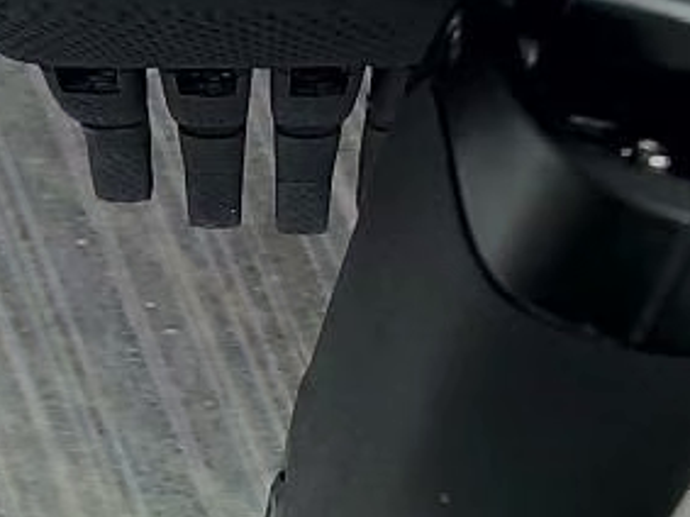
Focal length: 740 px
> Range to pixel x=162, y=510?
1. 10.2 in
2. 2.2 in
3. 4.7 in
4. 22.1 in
4. 22.1 in
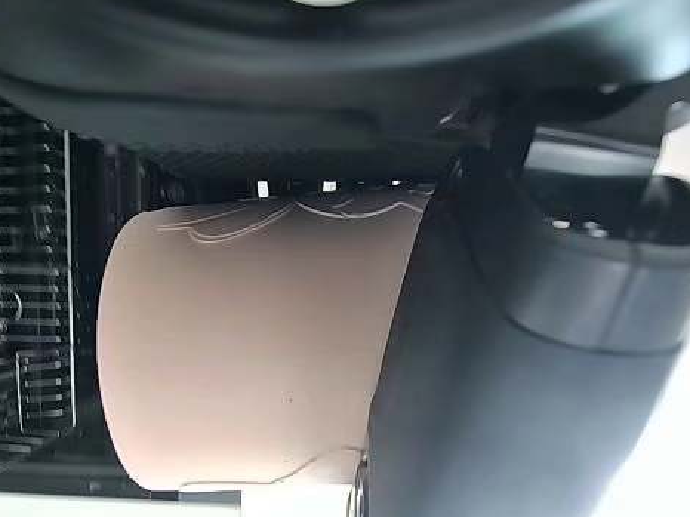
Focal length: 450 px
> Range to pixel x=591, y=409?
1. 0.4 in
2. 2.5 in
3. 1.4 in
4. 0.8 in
2. 2.5 in
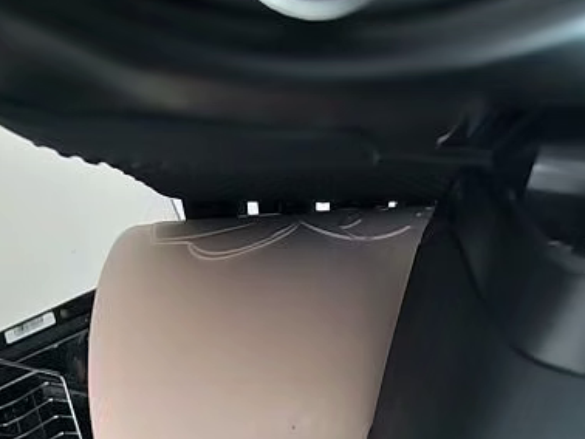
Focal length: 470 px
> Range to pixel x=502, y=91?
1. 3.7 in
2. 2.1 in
2. 2.1 in
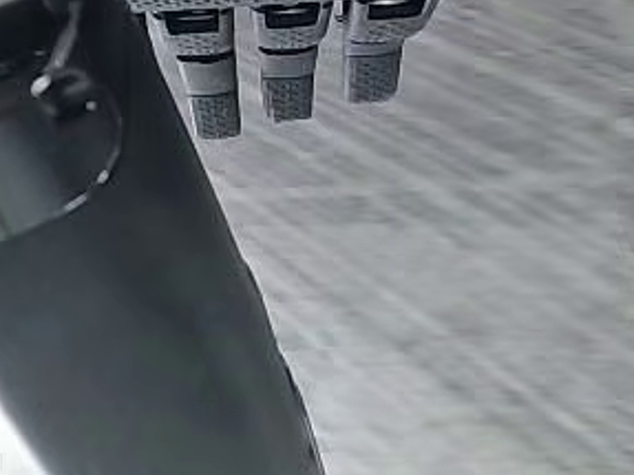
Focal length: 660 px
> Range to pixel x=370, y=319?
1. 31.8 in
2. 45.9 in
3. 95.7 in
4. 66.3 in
1. 31.8 in
